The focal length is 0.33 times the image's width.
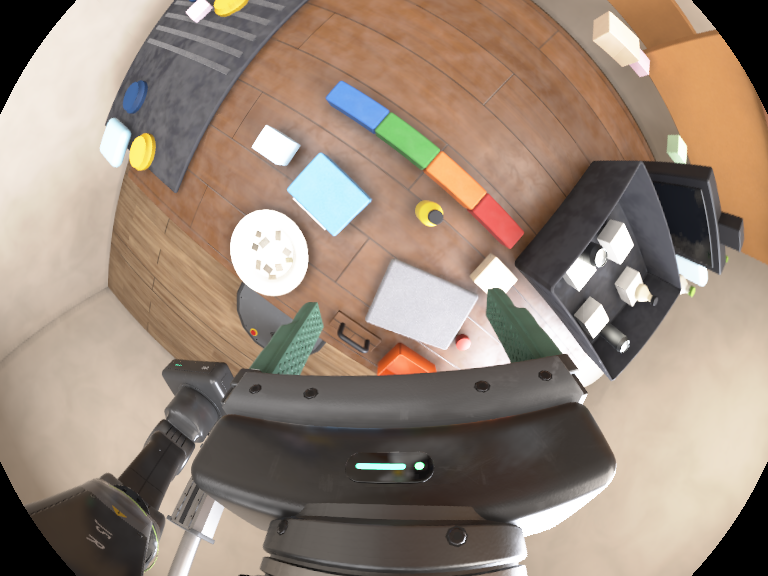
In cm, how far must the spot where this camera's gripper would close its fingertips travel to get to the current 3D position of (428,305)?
46.2

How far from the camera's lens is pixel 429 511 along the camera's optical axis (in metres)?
0.032

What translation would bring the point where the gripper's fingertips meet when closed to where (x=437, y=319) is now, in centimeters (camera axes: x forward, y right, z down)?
(46.5, 12.3, 6.6)

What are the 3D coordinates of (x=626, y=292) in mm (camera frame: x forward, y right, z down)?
(520, 735, 14)

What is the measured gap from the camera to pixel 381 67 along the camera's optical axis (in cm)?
41.9

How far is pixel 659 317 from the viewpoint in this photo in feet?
1.492

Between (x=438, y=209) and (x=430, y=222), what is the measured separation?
0.029 m

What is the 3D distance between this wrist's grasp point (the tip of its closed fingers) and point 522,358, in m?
0.083

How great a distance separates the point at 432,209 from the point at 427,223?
0.108 feet

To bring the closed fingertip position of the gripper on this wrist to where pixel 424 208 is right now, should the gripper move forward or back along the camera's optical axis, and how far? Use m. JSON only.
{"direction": "forward", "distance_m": 0.292}

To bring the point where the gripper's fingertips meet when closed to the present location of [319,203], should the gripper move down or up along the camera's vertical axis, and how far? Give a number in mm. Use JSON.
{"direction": "up", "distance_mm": 188}

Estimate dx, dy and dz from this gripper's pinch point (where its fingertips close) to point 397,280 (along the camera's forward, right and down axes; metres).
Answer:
(0.429, 0.020, -0.031)

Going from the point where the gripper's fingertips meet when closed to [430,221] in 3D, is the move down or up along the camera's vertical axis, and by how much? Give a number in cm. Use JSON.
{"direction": "up", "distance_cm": 12.8}

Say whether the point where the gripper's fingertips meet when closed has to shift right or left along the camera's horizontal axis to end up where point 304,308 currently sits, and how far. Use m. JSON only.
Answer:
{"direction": "left", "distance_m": 0.062}

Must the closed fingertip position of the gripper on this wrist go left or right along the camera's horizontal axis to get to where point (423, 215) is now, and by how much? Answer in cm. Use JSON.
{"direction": "right", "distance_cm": 6.2}

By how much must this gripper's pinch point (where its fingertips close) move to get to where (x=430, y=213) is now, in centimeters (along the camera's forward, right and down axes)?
(25.2, 6.7, -14.0)

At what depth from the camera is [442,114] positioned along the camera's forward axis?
460mm

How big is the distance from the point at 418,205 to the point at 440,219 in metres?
0.110

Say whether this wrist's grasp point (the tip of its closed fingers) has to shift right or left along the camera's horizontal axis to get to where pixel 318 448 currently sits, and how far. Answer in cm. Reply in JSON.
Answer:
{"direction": "left", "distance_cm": 2.8}

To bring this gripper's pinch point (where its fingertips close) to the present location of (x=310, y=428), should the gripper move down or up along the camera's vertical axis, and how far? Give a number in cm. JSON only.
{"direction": "down", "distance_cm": 2.3}
